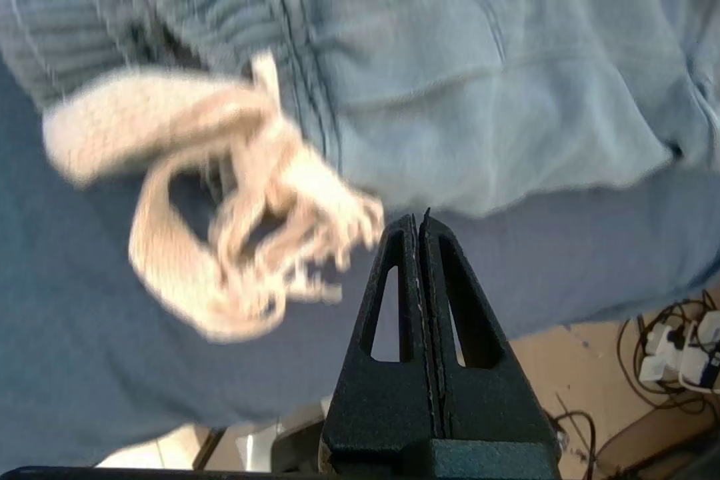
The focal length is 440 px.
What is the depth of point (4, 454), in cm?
20.1
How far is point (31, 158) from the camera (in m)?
0.186
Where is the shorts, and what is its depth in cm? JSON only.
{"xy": [499, 113], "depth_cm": 21.5}
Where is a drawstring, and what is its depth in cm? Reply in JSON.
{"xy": [237, 219], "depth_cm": 16.6}
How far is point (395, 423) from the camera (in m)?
0.074
